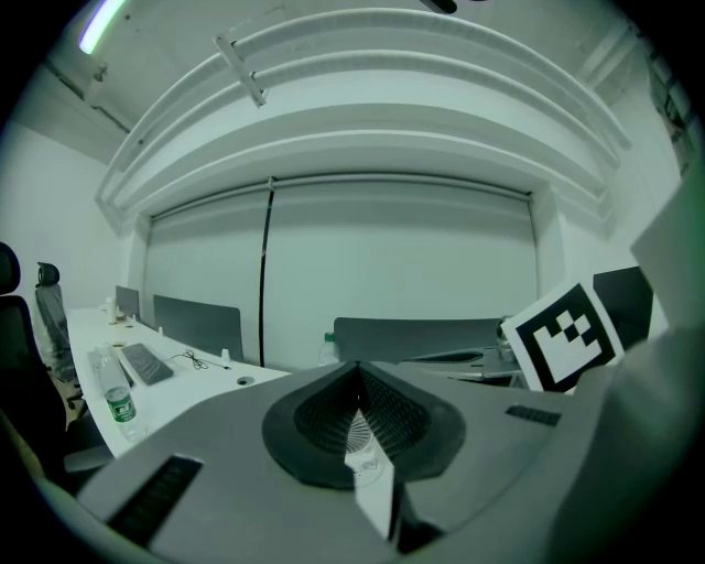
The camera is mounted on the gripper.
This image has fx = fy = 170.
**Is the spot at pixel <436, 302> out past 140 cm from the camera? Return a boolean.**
false

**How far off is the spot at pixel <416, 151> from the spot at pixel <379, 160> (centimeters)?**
20.1 cm

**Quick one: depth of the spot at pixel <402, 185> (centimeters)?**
86.5 cm

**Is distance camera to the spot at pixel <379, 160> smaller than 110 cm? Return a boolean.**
true

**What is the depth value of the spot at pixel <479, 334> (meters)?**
0.530 m

